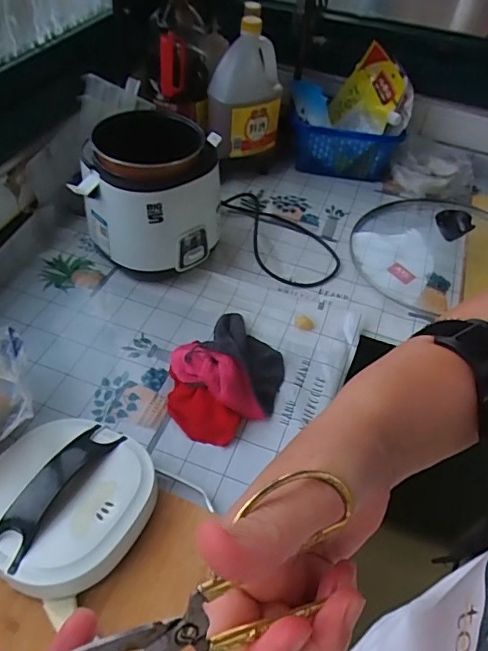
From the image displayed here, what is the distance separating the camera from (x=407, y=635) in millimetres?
283

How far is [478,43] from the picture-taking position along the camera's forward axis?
91.2 centimetres

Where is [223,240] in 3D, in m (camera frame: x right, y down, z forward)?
(-0.034, -0.143, 0.819)

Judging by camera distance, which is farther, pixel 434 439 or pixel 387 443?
pixel 434 439

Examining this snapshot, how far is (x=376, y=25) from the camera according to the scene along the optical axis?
3.000 feet

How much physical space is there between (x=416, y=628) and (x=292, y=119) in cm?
86.4

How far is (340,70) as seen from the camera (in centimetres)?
103.6

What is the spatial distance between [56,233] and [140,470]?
1.512 ft

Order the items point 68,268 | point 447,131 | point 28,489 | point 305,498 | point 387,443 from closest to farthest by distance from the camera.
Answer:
point 305,498 < point 387,443 < point 28,489 < point 68,268 < point 447,131

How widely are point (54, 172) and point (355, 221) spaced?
1.740 ft

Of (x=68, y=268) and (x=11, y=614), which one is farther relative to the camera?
(x=68, y=268)

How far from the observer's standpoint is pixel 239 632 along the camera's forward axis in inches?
7.26

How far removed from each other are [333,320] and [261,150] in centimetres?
40.7

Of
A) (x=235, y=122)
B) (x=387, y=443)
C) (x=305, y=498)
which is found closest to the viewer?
(x=305, y=498)

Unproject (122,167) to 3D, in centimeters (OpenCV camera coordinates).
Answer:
(-16.0, -20.8, 64.1)

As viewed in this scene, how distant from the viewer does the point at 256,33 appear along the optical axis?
816mm

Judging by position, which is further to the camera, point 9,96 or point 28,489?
point 9,96

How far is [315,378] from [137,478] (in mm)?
277

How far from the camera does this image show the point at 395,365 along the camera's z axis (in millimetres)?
267

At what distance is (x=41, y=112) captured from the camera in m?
0.745

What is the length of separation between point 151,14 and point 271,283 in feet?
1.618

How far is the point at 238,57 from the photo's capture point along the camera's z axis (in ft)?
2.833

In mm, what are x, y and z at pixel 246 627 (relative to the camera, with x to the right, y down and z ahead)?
(1, 115, 186)
